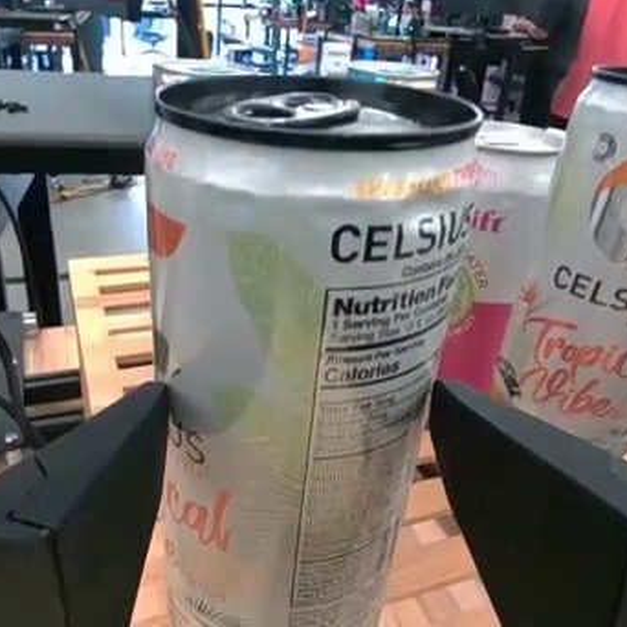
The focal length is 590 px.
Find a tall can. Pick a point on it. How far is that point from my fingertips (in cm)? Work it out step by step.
Where the fingertips would meet: at (305, 401), depth ≈ 10.9 cm
Tall can: at (310, 171), depth ≈ 8.1 cm
Forward = object depth - fingertip depth = 8.1 - 10.9 = -2.8 cm
Right of the fingertips ≈ -0.2 cm
Down from the fingertips ≈ -3.6 cm
Total distance = √(forward² + right² + down²) = √((-2.8)² + (-0.2)² + (-3.6)²) = 4.6 cm
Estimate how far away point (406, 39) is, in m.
4.084
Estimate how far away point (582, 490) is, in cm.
6.5
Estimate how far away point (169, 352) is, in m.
0.104
